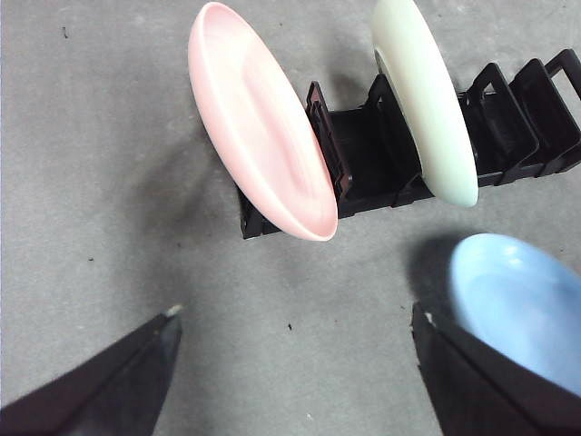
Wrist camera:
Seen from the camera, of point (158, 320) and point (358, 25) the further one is point (358, 25).
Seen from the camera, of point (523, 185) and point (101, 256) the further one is point (523, 185).
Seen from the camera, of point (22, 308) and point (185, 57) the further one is point (185, 57).
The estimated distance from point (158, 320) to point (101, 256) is 28 centimeters.
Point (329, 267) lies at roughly 40 centimeters from the camera.
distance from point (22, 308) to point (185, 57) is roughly 30 centimeters
